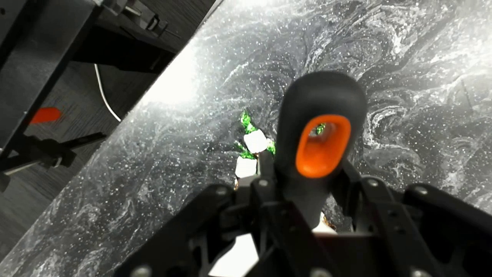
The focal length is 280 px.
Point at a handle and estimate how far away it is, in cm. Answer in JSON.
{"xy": [325, 95], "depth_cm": 11.2}
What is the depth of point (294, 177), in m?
0.142
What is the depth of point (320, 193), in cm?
15.1
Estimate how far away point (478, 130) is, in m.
0.302
